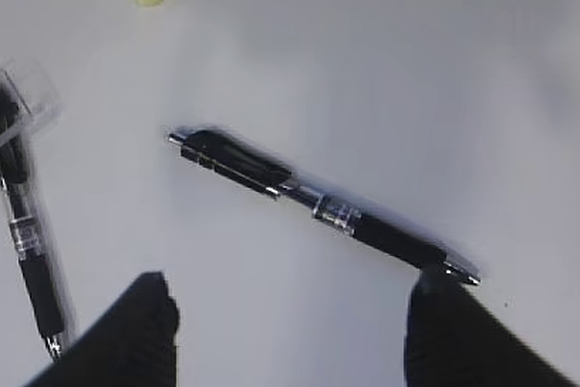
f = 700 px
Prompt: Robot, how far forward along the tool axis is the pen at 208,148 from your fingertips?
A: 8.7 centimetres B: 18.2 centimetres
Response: B

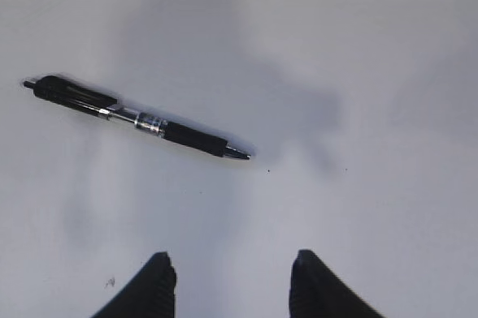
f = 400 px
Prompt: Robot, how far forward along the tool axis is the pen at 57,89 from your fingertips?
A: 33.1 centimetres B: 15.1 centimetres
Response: B

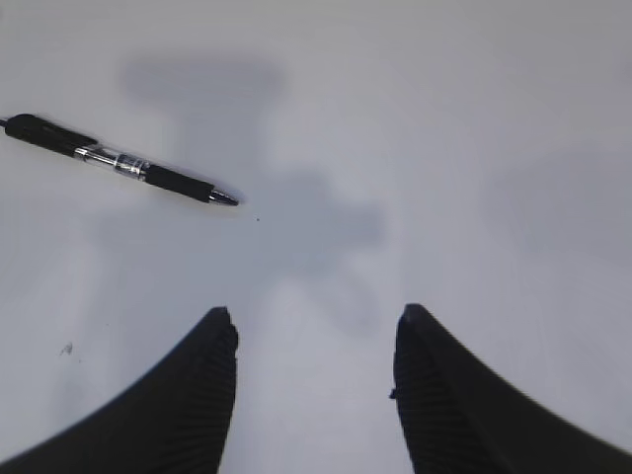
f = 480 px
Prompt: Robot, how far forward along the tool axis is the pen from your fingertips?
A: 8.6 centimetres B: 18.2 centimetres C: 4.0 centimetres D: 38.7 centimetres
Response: B

